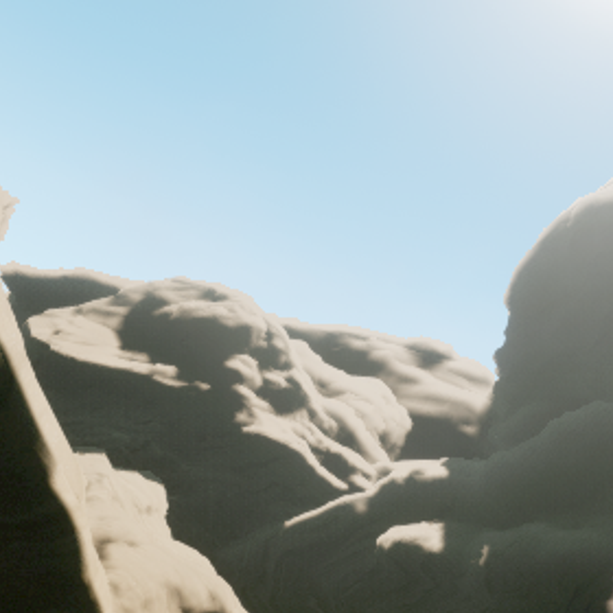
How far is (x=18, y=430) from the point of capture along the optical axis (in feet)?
23.9

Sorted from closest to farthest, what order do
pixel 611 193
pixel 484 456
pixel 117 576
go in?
pixel 117 576, pixel 611 193, pixel 484 456

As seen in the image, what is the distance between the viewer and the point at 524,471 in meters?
49.1

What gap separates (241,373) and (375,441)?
22089mm

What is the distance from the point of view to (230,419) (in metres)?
56.4

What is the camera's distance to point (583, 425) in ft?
167

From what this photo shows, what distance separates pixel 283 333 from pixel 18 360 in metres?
59.4

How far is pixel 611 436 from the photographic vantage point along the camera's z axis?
47.4 meters

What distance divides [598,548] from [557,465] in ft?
42.8

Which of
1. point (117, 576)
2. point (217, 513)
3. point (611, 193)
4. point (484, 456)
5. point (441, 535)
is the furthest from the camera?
point (484, 456)

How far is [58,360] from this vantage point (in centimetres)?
4858

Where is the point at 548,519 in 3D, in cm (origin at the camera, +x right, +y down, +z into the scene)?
(1386, 1250, 4353)

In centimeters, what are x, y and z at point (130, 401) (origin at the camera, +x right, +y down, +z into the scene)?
(-1364, 719, 5215)

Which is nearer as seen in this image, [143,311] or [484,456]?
[143,311]

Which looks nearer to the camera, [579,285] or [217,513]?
[217,513]

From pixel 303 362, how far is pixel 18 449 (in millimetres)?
72376

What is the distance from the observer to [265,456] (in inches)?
2312

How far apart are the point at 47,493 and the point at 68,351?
42724 mm

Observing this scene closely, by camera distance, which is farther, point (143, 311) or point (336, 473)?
point (336, 473)

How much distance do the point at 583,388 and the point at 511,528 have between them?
2677cm

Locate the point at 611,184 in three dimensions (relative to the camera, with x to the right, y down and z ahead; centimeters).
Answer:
(3313, -1359, 8178)

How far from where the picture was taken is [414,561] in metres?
46.0

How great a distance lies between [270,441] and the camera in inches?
2277
